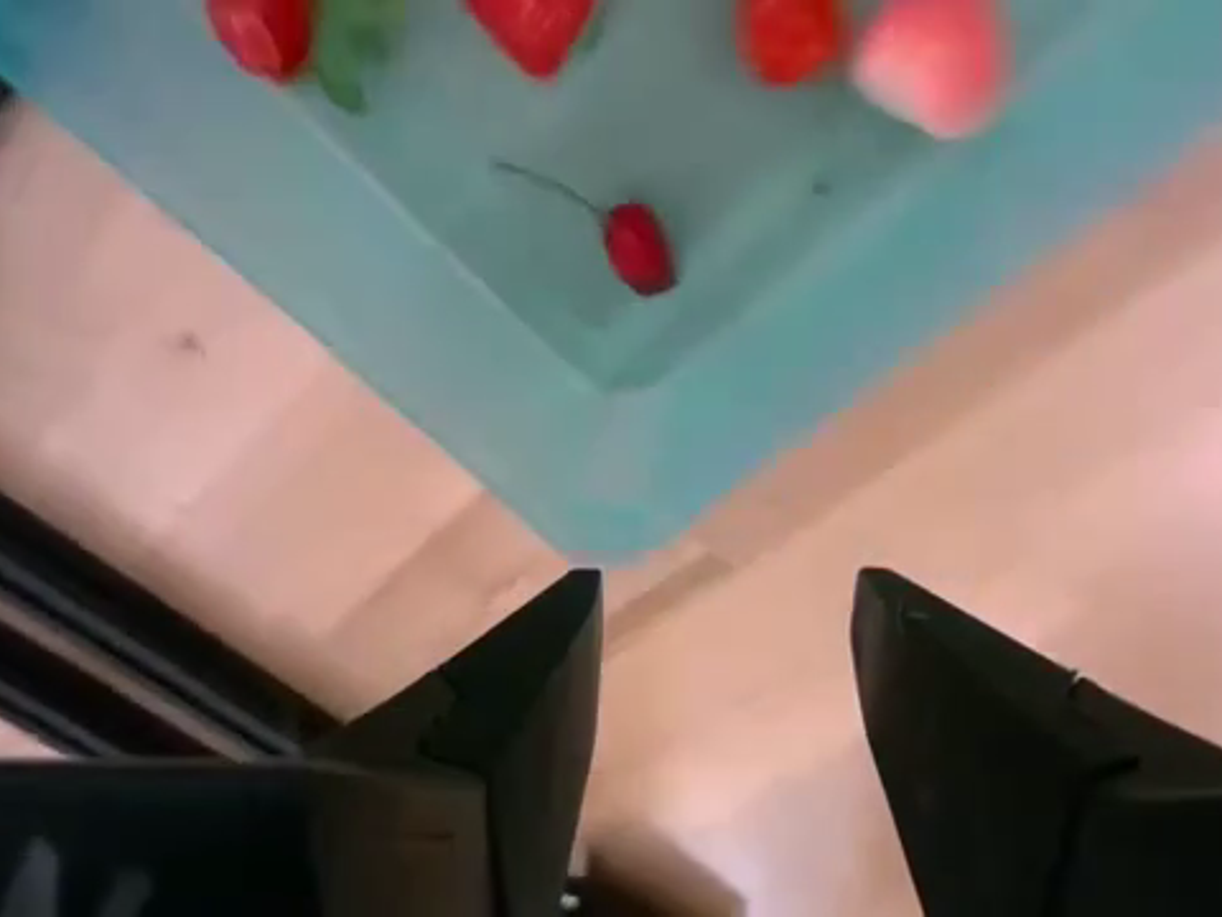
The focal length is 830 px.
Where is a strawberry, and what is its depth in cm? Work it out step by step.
Location: (777, 49)
Endpoints: (742, 43), (841, 43)
Apparent size = 841 - 742 = 99 px
Actual size ≈ 2.3 cm
Distance = focal length × actual size / apparent size = 830 × 2.3 / 99 = 19.3 cm
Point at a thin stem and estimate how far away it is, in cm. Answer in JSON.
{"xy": [556, 187], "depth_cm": 21.5}
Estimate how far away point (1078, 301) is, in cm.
22.7
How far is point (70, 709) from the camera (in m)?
0.298
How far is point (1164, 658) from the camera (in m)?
0.292
